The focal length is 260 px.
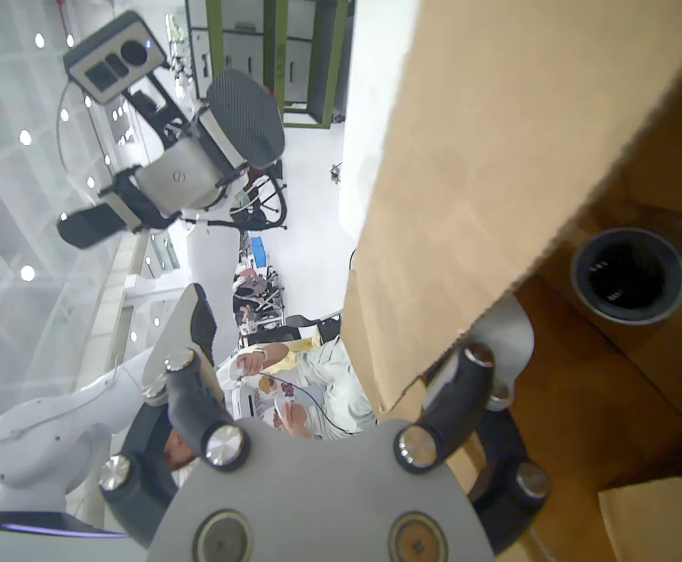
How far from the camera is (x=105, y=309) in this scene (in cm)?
477.6

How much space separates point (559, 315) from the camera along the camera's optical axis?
0.188 meters

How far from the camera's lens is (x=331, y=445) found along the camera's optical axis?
0.057 meters

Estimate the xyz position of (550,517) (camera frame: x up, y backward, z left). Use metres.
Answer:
(-0.124, -0.108, -0.112)

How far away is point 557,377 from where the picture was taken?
0.521 ft

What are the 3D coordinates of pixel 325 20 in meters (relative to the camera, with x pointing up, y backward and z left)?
(1.317, -1.256, 0.016)

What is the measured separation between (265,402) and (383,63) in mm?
1018

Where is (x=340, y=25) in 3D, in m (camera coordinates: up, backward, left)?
(1.253, -1.222, -0.061)

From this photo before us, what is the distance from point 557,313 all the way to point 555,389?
0.065 meters

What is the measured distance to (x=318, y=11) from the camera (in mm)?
1279

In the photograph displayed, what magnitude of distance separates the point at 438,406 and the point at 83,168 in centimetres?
686.2

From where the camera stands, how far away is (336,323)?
3.876ft

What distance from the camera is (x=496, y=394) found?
0.073 metres

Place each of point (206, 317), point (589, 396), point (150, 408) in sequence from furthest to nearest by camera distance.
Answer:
point (589, 396) > point (206, 317) > point (150, 408)

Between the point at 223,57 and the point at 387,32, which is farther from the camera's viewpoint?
the point at 223,57

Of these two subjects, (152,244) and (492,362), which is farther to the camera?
(152,244)

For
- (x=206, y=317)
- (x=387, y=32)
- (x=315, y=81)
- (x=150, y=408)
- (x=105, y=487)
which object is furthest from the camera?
(x=315, y=81)

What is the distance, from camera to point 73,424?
1.076 feet

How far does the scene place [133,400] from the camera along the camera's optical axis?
39.5cm

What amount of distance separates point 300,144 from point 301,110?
77.2 cm

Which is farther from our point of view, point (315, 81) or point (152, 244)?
point (152, 244)

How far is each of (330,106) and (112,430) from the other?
66.79 inches

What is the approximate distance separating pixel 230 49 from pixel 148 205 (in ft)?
5.642
